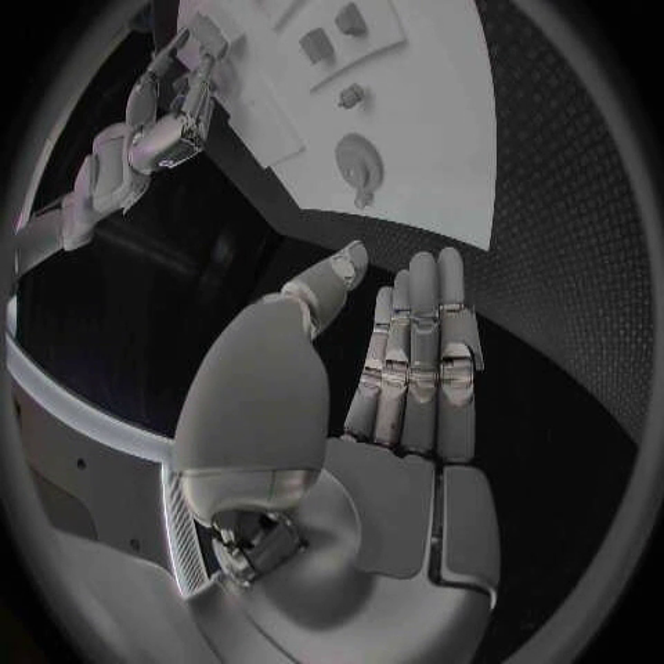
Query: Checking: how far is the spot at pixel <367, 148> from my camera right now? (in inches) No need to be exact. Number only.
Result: 6
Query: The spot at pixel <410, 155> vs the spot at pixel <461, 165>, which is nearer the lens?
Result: spot at pixel <461, 165>
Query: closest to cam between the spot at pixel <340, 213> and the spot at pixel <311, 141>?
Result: spot at pixel <311, 141>
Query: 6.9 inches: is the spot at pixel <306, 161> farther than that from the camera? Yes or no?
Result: Yes
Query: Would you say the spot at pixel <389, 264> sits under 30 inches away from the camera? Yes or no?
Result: Yes
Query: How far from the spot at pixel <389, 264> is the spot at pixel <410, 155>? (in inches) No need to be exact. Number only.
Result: 7
